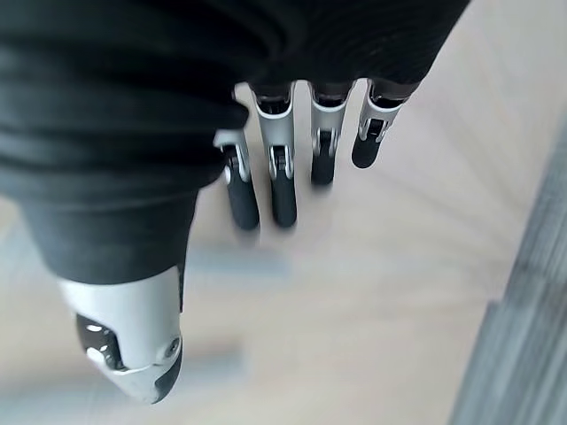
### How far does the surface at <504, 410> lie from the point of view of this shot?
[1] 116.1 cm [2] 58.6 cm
[2]

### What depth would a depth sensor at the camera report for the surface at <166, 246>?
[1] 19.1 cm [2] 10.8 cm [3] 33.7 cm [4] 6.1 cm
[4]

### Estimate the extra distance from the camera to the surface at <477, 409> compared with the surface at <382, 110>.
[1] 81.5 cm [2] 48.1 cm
[2]

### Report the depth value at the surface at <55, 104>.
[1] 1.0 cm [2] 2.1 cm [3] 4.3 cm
[3]

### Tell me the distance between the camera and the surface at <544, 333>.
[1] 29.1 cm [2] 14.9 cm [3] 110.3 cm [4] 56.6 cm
[4]

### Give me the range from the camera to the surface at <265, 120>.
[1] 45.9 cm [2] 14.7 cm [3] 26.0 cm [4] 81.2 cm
[2]

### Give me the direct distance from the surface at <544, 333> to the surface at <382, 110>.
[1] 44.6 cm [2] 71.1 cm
[2]

